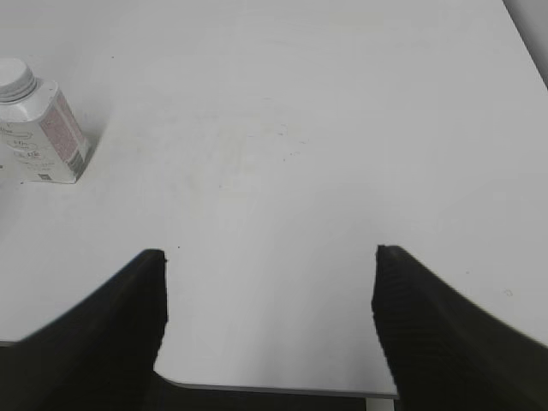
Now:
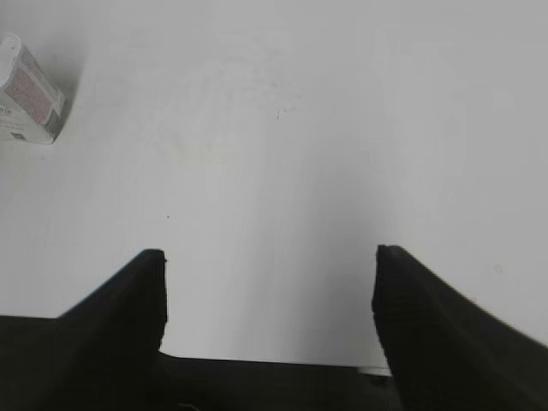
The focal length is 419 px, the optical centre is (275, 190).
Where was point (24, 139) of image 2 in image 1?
[50, 179]
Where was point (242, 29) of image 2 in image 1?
[251, 92]
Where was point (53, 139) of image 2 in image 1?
[76, 178]
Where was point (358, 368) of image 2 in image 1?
[365, 400]
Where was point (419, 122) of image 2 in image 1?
[414, 165]
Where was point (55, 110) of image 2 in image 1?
[80, 152]
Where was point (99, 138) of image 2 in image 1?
[117, 178]
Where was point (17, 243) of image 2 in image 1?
[28, 269]
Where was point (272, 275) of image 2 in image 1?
[275, 300]
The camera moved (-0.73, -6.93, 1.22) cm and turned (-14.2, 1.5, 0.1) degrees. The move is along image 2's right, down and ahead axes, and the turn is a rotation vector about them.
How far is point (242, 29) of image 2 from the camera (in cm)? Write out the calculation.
Match in image 1: (251, 92)
Lens distortion: small
With the camera's turn undone = (251, 92) rotated by (14.2, -1.5, -0.1) degrees = (237, -27)
Shift in y = -27 - 29 = -56 px
Pixels from centre = -27 - 190 = -217 px
Depth = (focal length · move down - pixels from centre · move ahead) / shift = (419 · (-6.93) - (-217) · 1.22) / (-56) = (-2903.67 - (-264.74)) / (-56) = -2638.93 / (-56) = 47.1 cm
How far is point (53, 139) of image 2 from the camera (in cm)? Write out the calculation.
Match in image 1: (76, 178)
Lens distortion: small
With the camera's turn undone = (76, 178) rotated by (14.2, -1.5, -0.1) degrees = (54, 71)
Shift in y = 71 - 139 = -68 px
Pixels from centre = 71 - 190 = -119 px
Depth = (focal length · move down - pixels from centre · move ahead) / shift = (419 · (-6.93) - (-119) · 1.22) / (-68) = (-2903.67 - (-145.18)) / (-68) = -2758.49 / (-68) = 40.6 cm
